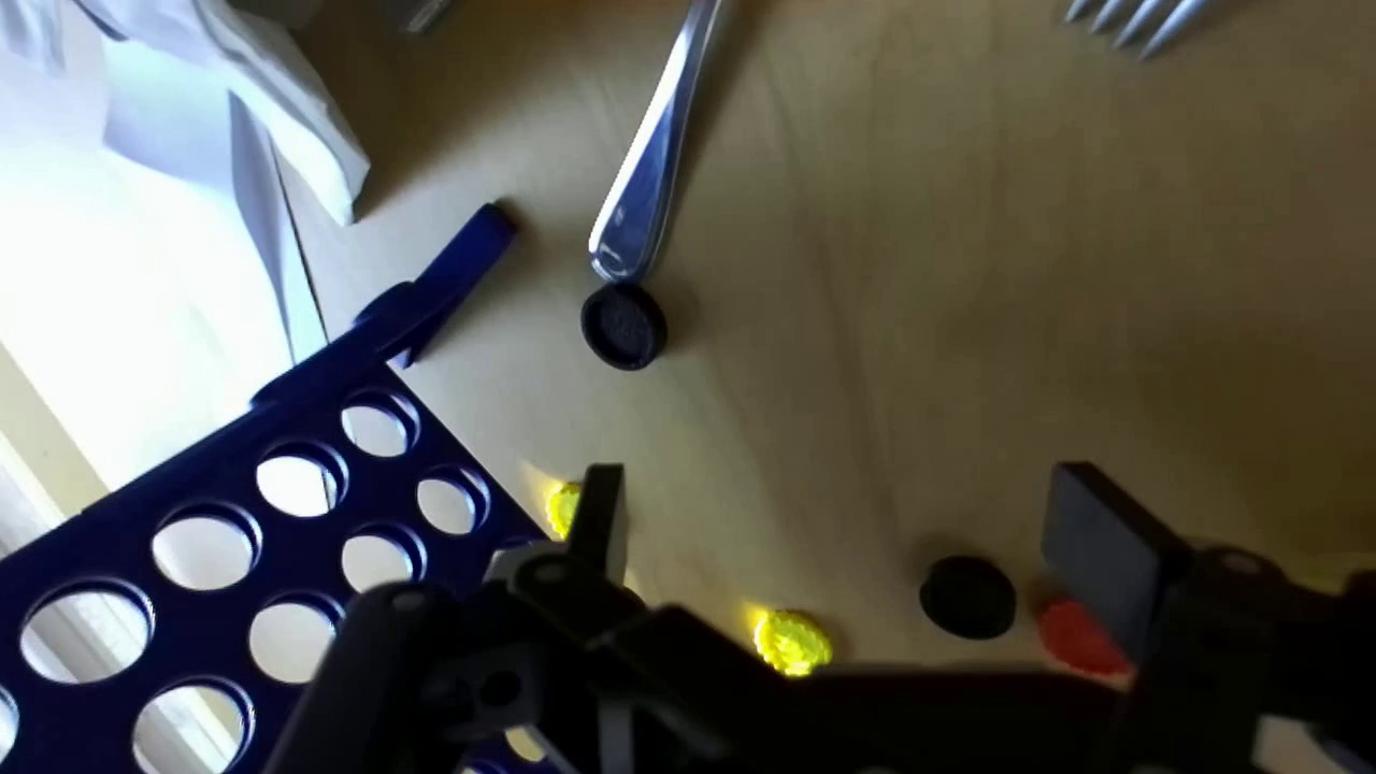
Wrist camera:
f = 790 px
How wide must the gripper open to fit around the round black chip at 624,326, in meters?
0.031 m

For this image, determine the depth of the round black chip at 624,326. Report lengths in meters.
0.273 m

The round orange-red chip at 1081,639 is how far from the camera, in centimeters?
25.5 cm

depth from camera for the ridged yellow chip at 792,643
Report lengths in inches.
12.7 in

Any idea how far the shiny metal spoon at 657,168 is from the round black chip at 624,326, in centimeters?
5.9 cm

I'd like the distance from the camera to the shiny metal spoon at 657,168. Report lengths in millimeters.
238 mm

